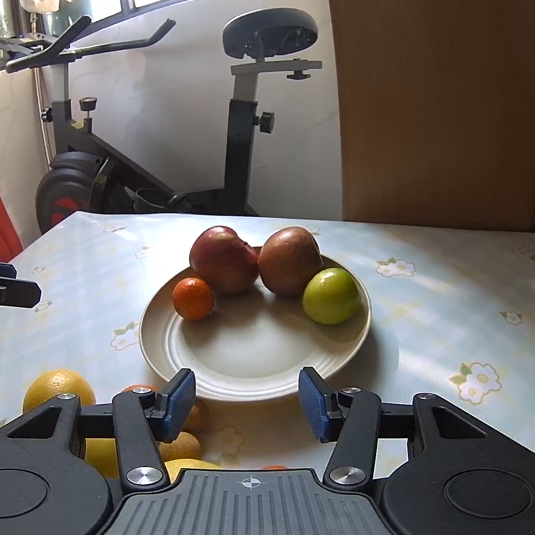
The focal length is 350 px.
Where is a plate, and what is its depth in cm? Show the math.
Position in the image: (248, 351)
Edge pixels: (139, 341), (370, 321)
Apparent size = sqrt((370 - 139)**2 + (341 - 321)**2) = 232 px
Actual size ~ 18.6 cm
Distance = focal length * actual size / apparent size = 350 * 18.6 / 232 = 28.1 cm
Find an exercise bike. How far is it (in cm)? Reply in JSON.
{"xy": [89, 176], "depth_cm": 93.0}
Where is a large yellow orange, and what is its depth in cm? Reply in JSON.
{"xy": [53, 382], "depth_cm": 21.4}
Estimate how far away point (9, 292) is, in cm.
17.2
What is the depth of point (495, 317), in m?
0.270
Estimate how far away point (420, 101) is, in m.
0.348
